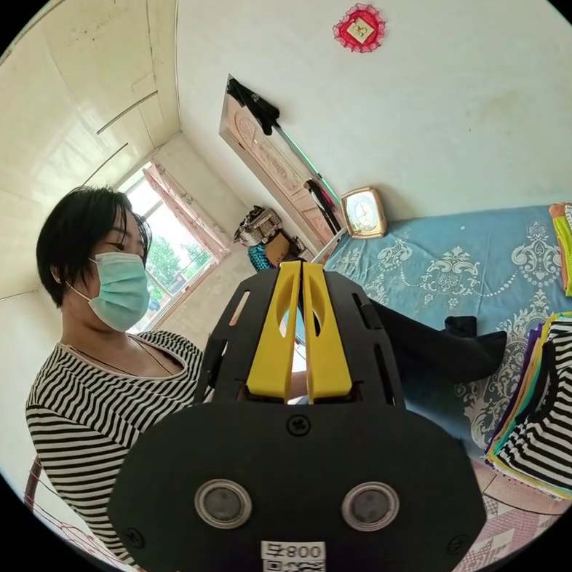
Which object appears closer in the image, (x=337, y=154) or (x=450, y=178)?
(x=450, y=178)

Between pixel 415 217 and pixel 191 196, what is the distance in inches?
130.23

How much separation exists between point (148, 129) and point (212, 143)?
3.836ft

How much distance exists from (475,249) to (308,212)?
1.845 metres

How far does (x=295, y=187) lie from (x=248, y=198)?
1.309 meters

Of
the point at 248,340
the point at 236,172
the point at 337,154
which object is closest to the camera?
the point at 248,340

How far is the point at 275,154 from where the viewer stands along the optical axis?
1.698 meters

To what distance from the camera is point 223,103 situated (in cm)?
149.6

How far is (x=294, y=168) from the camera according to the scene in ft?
5.323

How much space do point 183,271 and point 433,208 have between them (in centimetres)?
351.2

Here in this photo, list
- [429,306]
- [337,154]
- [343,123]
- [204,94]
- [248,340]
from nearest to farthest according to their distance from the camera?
[248,340], [429,306], [343,123], [337,154], [204,94]

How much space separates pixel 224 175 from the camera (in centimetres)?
302.3

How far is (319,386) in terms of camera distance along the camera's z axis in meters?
0.062

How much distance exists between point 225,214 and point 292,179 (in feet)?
5.680

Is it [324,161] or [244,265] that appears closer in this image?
[324,161]

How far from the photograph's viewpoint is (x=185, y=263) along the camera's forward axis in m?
3.259

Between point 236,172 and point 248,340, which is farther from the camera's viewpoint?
point 236,172

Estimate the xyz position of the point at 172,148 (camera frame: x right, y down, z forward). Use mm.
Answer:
(-2077, -2381, 2823)

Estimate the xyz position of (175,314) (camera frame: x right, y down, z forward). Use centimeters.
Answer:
(-190.5, 51.6, 325.0)

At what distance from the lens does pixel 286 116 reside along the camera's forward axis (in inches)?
46.02

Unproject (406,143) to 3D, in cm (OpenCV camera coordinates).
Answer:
(60.5, -71.2, 75.9)

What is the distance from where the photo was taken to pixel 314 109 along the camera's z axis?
0.974 meters

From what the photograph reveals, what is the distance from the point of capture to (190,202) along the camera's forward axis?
302.6cm
